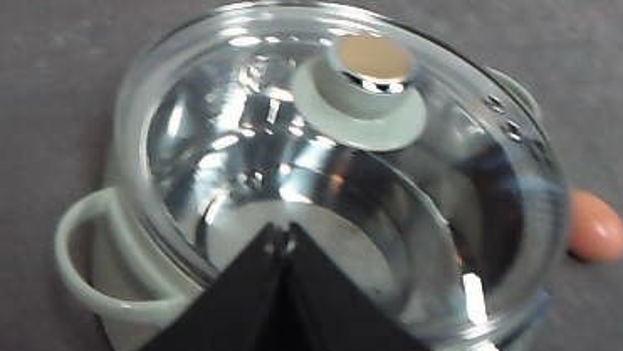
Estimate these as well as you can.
**Question:** Is the lid near (323, 118) located on the left relative to the gripper in this image? True or false?
**Answer:** false

**Question:** How far in the gripper's pointing direction does the lid near (323, 118) lie beyond the fingertips? Reply in plain English.
**Answer:** The remaining forward travel before the fingers are even with the lid near (323, 118) is 8.4in.

